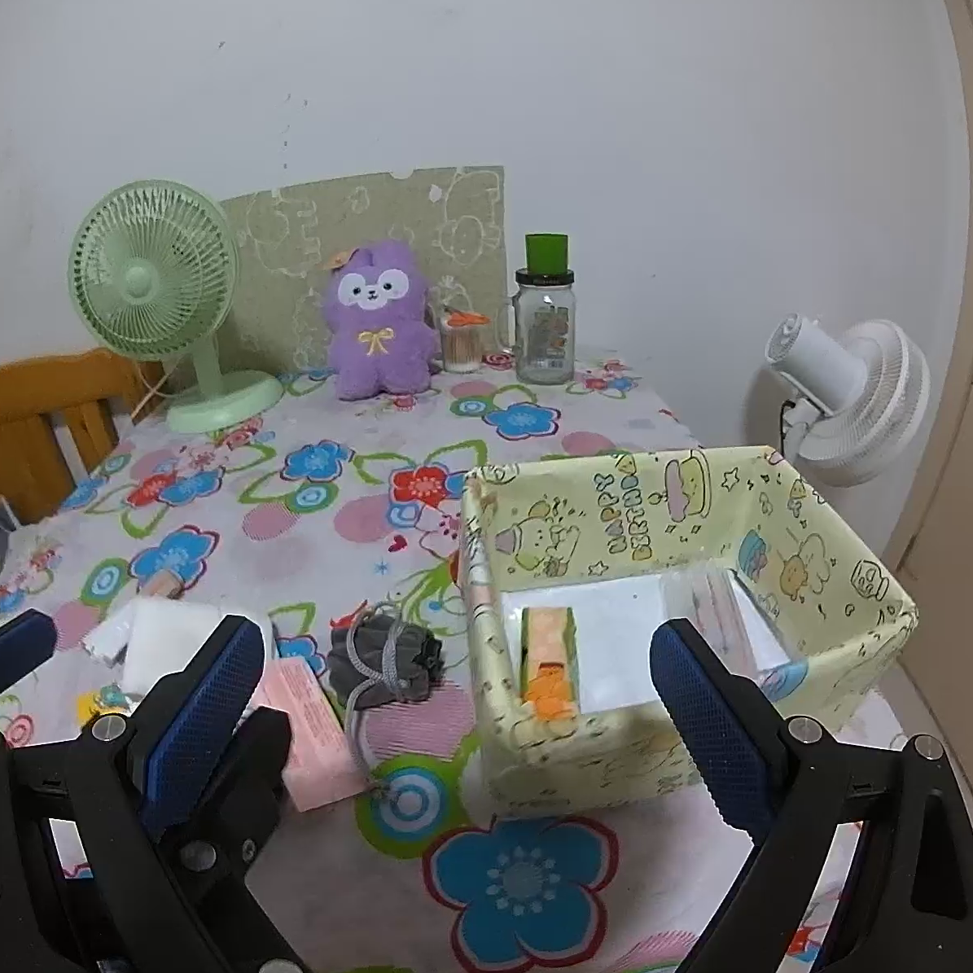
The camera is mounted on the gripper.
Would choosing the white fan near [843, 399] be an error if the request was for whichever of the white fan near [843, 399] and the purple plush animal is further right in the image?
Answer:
No
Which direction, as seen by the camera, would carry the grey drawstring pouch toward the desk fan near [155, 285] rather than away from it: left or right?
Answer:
Left
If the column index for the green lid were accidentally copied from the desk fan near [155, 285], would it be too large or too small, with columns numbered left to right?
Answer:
Too small
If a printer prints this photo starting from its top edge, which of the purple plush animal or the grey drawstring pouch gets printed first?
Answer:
The purple plush animal
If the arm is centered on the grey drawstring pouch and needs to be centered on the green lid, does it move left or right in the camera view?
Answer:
Right
